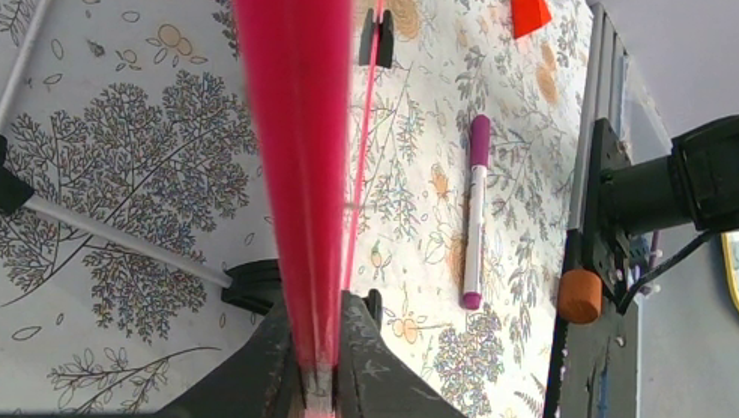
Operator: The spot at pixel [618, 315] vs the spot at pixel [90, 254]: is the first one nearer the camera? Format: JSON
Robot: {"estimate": false}
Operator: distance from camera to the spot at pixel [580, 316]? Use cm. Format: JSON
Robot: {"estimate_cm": 47.9}
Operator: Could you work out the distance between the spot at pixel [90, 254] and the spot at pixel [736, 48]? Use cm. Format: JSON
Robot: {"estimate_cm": 82.5}
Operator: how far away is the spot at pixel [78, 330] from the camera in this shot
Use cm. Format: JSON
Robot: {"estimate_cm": 20.0}
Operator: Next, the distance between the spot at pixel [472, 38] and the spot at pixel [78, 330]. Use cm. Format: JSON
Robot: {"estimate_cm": 38.0}
